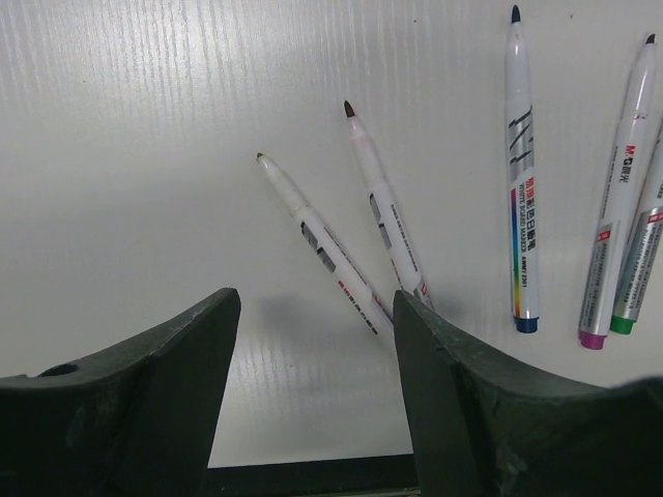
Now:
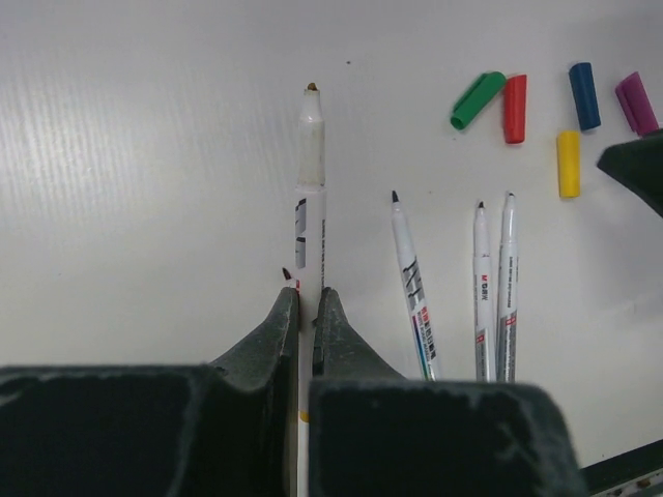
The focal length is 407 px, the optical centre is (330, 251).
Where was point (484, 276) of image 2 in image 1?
[630, 148]
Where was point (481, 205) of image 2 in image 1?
[650, 40]
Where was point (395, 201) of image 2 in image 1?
[515, 21]
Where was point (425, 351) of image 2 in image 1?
[521, 238]
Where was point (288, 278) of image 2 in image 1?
[351, 115]
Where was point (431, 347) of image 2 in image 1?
[531, 234]
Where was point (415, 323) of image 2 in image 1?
[514, 199]
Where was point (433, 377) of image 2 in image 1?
[527, 274]
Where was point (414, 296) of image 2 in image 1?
[519, 162]
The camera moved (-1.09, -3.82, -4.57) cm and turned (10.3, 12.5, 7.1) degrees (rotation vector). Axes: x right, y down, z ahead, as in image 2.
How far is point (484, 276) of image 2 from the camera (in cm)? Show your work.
Same point in image 1: (630, 148)
Lens distortion: small
Without the rotation = (630, 148) rotated by (-10.3, -12.5, -7.1) degrees = (495, 205)
Parallax in y = 205 - 276 = -71 px
Pixels from centre = 205 - 251 = -46 px
Depth = (focal length * move down - pixels from centre * move ahead) / parallax = (407 * (-3.82) - (-46) * (-4.57)) / (-71) = (-1554.74 - 210.22) / (-71) = -1764.96 / (-71) = 24.9 cm
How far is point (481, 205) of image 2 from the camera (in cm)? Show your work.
Same point in image 1: (650, 40)
Lens distortion: small
Without the rotation = (650, 40) rotated by (-10.3, -12.5, -7.1) degrees = (491, 119)
Parallax in y = 119 - 205 = -86 px
Pixels from centre = 119 - 251 = -132 px
Depth = (focal length * move down - pixels from centre * move ahead) / parallax = (407 * (-3.82) - (-132) * (-4.57)) / (-86) = (-1554.74 - 603.24) / (-86) = -2157.98 / (-86) = 25.1 cm
